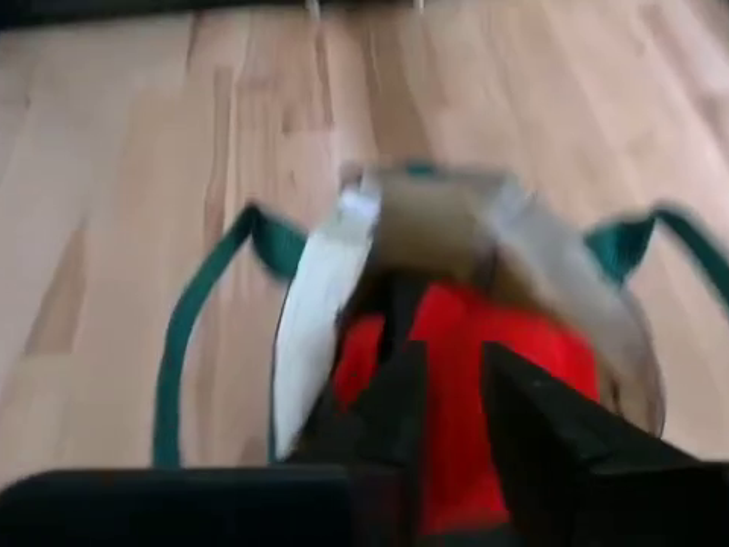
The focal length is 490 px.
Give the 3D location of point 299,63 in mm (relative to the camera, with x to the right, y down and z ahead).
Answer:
(-60, -201, 480)

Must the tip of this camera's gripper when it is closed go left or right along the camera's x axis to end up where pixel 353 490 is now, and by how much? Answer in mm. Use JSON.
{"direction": "left", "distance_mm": 23}

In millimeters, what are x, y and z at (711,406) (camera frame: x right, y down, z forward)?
(214, 82, 281)

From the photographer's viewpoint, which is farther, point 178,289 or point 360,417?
point 178,289

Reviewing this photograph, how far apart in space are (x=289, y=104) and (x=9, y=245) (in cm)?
24.6

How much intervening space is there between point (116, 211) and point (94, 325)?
99 millimetres

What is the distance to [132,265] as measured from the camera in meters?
0.380

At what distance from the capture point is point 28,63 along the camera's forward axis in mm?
515

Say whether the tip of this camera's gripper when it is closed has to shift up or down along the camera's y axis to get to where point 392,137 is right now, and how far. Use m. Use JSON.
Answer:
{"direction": "up", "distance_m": 0.135}

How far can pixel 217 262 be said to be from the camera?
0.366 meters

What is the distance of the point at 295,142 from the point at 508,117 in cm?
18.4

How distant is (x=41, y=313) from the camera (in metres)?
0.367

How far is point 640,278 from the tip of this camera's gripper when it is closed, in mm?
282

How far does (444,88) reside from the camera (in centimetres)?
44.5

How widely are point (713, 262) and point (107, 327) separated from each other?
0.427 metres

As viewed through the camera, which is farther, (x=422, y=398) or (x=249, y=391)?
(x=249, y=391)

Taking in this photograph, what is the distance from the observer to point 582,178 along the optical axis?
378mm

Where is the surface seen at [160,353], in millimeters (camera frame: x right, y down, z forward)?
(-134, 53, 341)

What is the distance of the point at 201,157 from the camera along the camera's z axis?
429 mm

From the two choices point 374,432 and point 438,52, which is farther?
point 438,52

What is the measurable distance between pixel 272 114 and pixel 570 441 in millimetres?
432

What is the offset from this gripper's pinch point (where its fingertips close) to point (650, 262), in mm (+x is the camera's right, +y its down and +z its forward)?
(184, -27, 227)

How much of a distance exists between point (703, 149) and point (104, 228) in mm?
486

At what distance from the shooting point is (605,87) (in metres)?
0.428

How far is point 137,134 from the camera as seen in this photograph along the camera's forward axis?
450 mm

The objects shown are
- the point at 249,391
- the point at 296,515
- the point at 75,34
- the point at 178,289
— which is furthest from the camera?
the point at 75,34

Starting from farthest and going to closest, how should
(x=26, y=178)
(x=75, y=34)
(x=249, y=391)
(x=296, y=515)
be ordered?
(x=75, y=34), (x=26, y=178), (x=249, y=391), (x=296, y=515)
